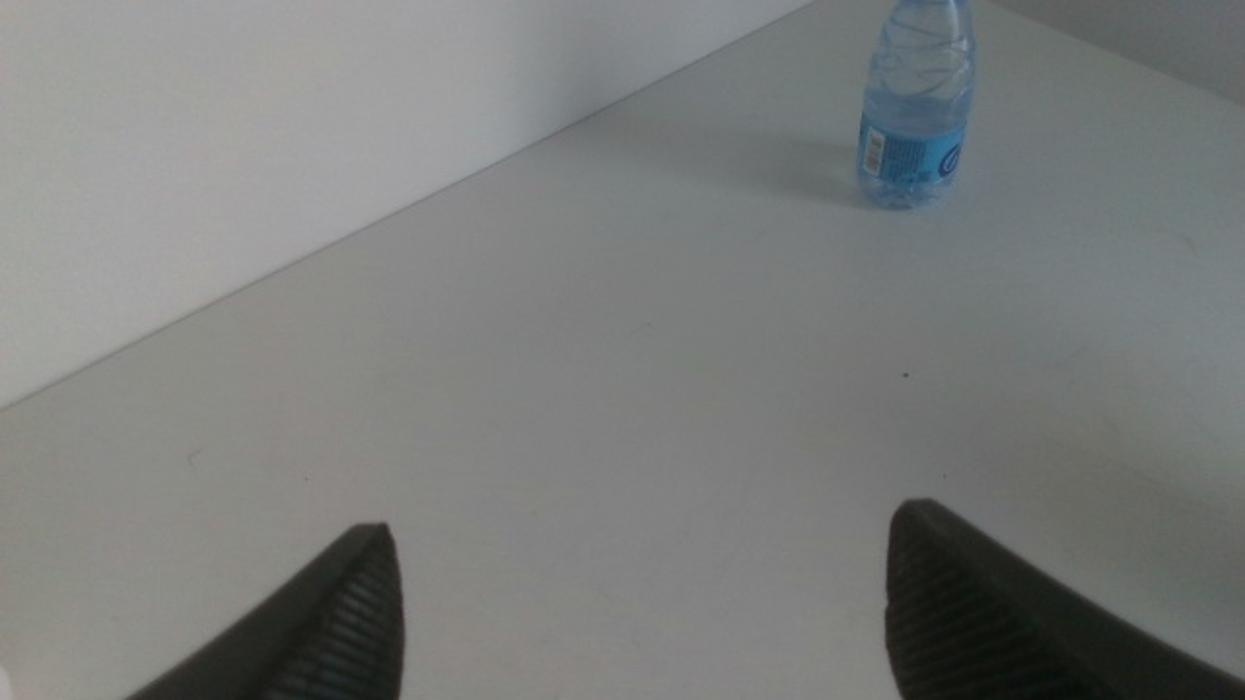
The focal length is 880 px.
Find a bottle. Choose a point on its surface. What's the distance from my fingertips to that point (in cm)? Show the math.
Where the fingertips would meet: pixel (659, 565), depth ≈ 11.9 cm
Bottle: pixel (923, 67), depth ≈ 51.5 cm
Ahead = object depth − fingertip depth = 51.5 − 11.9 = 39.6 cm
Right of the fingertips ≈ 16.6 cm
Down from the fingertips ≈ -19.6 cm
Straight-line distance = √(ahead² + right² + down²) = √(39.6² + 16.6² + (-19.6)²) = 47.2 cm
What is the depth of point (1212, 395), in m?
0.46
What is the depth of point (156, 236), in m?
0.55
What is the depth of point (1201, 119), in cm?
61.3
